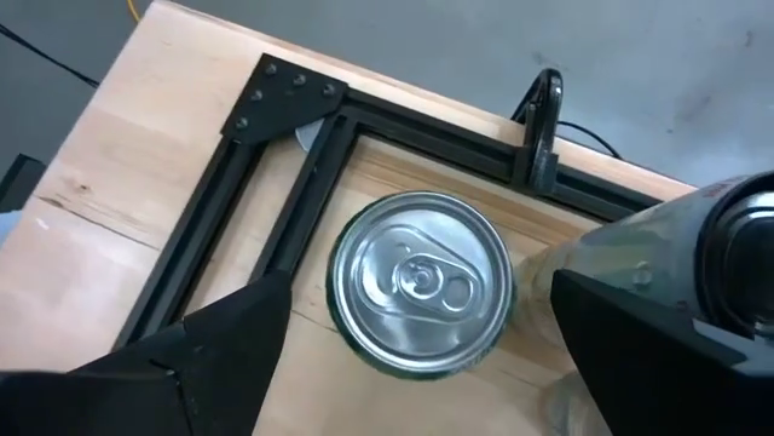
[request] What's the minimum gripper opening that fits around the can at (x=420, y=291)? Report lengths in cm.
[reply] about 6.3 cm
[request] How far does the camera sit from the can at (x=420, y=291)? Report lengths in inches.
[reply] about 5.2 in
